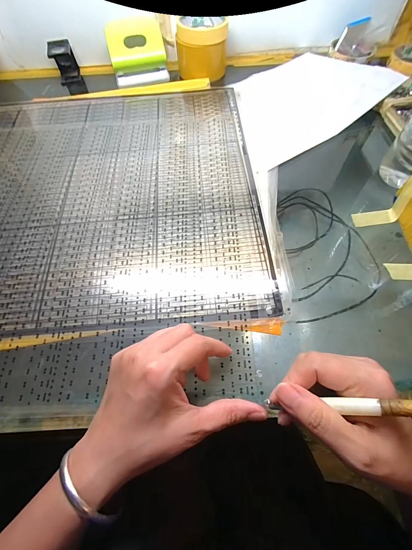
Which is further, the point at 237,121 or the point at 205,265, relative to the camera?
the point at 237,121

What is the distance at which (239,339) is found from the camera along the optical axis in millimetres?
244

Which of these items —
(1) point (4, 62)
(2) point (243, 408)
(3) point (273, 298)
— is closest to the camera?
(2) point (243, 408)

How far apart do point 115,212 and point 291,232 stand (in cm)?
35.2

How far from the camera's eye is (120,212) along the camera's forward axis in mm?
324

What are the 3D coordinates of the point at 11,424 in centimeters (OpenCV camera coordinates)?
(-17.1, 13.1, 22.3)

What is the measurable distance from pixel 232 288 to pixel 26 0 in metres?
0.639

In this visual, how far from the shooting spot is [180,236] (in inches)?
11.91

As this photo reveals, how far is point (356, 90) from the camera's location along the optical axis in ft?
1.379

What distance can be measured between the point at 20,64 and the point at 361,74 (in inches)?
25.93

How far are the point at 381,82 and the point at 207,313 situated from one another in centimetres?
47.3

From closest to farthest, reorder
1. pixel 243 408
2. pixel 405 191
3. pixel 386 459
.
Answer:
pixel 386 459 < pixel 243 408 < pixel 405 191

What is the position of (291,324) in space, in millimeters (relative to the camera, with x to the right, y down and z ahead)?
(142, 83, 424)

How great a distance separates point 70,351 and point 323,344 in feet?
1.208

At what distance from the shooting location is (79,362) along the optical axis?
0.242m

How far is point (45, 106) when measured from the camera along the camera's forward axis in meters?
0.448

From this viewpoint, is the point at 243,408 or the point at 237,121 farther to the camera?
the point at 237,121

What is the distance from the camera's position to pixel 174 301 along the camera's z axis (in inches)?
10.35

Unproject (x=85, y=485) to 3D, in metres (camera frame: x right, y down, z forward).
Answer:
(-0.081, 0.141, 0.170)

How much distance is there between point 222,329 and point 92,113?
0.437m

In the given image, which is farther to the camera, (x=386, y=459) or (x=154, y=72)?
(x=154, y=72)

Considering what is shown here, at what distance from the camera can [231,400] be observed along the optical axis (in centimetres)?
19.9

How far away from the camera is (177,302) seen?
262mm
